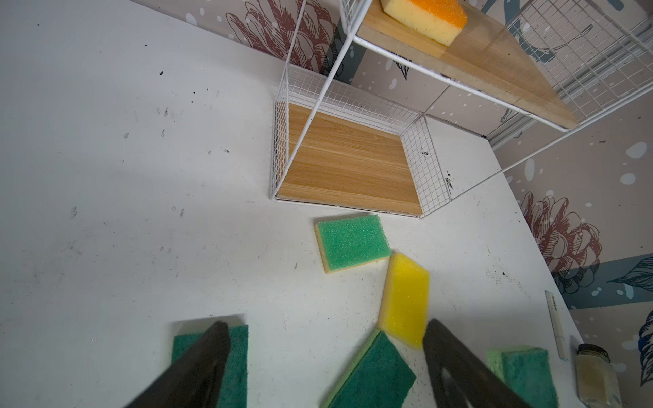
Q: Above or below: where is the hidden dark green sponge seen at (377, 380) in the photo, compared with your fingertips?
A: Below
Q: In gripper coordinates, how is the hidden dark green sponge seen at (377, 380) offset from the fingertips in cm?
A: Right 6.6 cm, then down 22.1 cm, then forward 9.5 cm
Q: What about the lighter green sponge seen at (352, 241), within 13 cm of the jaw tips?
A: Nope
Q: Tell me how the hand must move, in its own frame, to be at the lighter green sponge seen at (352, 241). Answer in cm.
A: Right 4.5 cm, then down 12.4 cm, then forward 22.5 cm
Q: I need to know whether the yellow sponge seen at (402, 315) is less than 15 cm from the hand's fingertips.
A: Nope
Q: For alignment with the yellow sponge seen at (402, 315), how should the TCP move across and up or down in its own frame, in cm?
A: Right 11.5 cm, then down 20.2 cm
